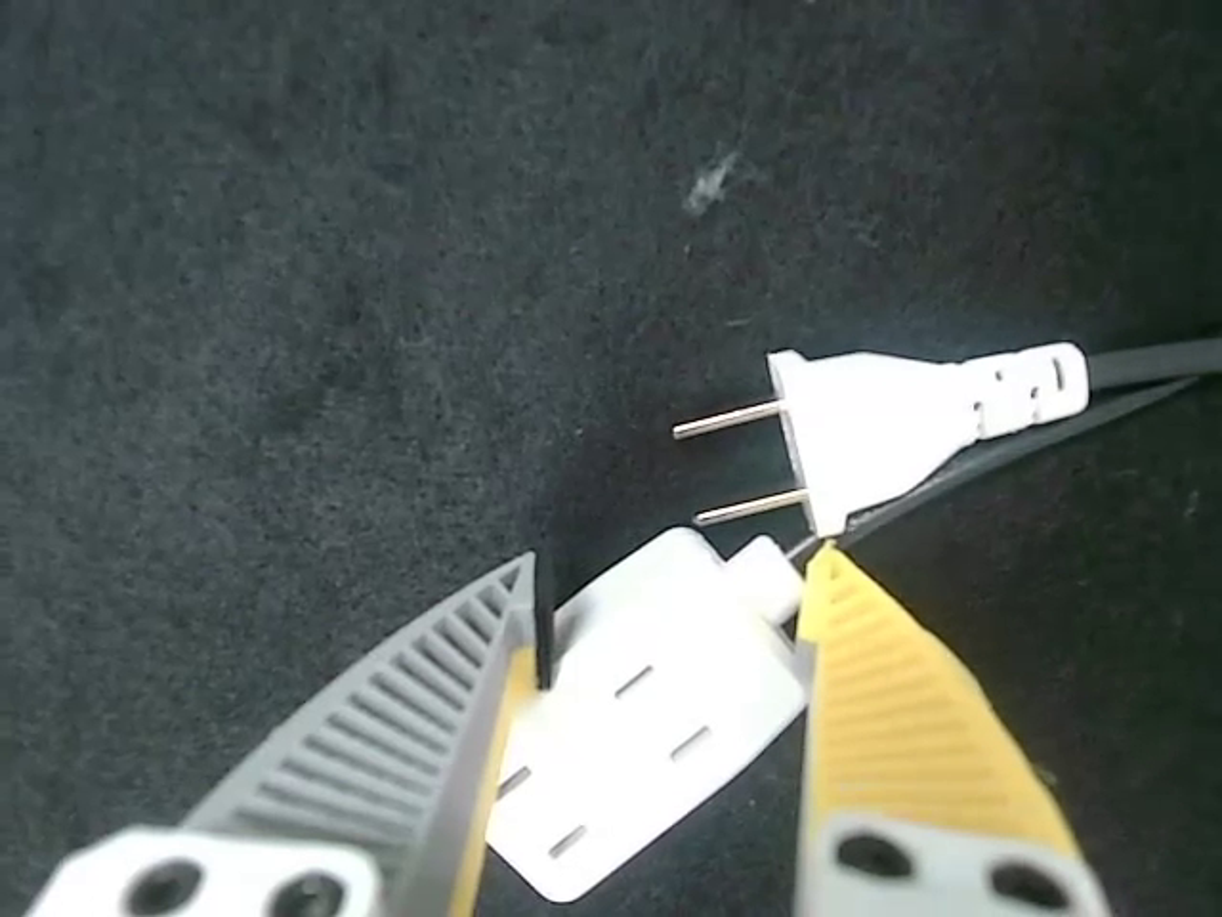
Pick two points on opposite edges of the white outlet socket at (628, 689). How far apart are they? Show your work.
True size ≈ 3.2 cm
Edge pixels: (562, 606), (711, 793)
Size in pixels = sqrt((711 - 562)^2 + (793 - 606)^2) = 239 px
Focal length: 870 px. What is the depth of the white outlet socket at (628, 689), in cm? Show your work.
Depth = focal length * true size / size in pixels = 870 * 3.2 / 239 = 11.6 cm
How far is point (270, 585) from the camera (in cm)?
13.5
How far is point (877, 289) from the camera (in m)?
0.119
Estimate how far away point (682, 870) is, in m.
0.145
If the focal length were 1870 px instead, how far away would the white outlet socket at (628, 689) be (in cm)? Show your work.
Depth = focal length * true size / size in pixels = 1870 * 3.2 / 239 = 25.0 cm
